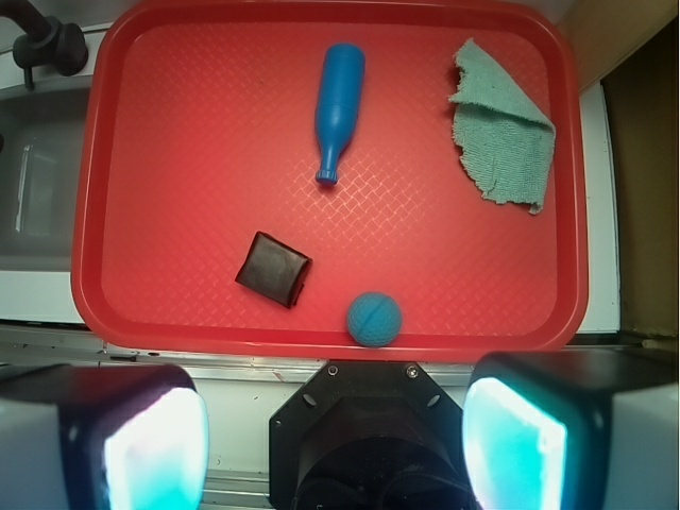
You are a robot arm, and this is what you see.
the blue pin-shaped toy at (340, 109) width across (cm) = 3.2
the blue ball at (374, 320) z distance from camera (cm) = 25.4
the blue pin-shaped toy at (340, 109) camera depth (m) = 0.268
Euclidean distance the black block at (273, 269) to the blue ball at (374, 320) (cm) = 8.3
